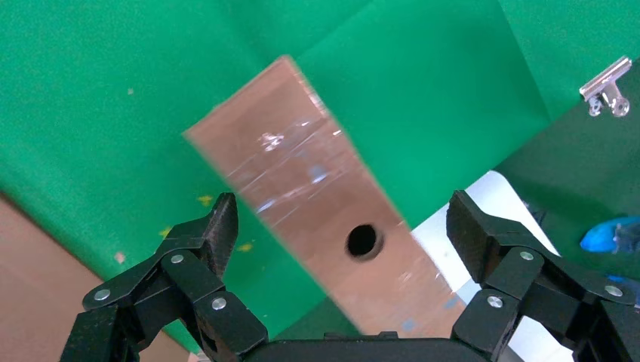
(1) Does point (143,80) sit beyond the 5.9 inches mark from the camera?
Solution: Yes.
